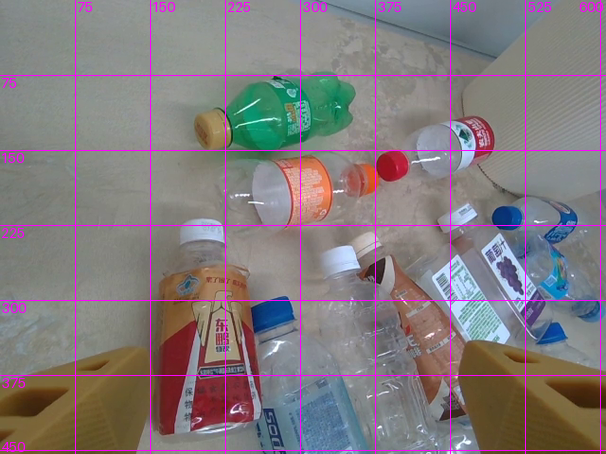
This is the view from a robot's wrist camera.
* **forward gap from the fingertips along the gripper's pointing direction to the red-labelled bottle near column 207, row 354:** 3 inches.
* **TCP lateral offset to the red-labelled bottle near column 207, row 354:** Left 2 inches.
